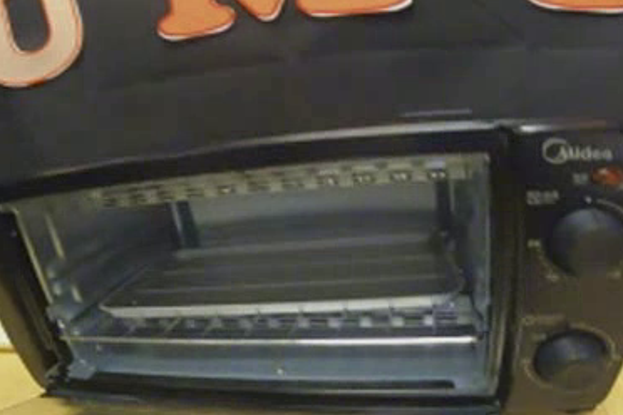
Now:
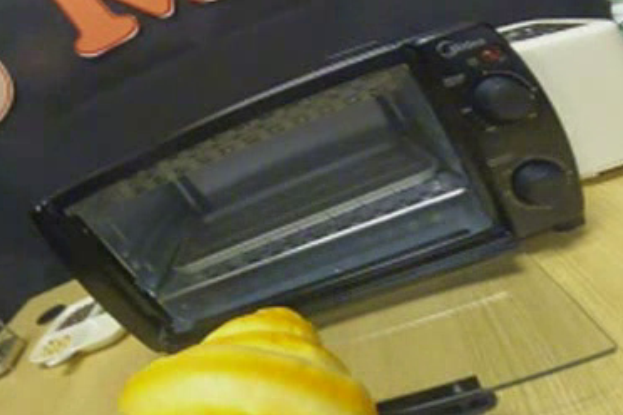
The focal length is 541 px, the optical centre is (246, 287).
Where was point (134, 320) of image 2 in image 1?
[28, 347]
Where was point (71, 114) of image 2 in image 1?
[124, 92]
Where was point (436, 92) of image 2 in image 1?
[508, 205]
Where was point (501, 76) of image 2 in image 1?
[606, 210]
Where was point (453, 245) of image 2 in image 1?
[426, 396]
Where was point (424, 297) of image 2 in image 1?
out of view
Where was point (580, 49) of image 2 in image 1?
out of view
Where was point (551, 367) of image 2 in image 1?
out of view
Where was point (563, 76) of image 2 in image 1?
out of view
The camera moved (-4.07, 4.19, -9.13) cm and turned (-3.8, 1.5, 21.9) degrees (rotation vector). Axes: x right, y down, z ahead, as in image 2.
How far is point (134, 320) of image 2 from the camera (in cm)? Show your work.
In image 1: (28, 347)
Lens distortion: too large to triangulate
Estimated depth ≈ 41.8 cm
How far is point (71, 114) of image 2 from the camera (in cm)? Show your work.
In image 1: (124, 92)
Lens distortion: too large to triangulate
Estimated depth ≈ 86.6 cm
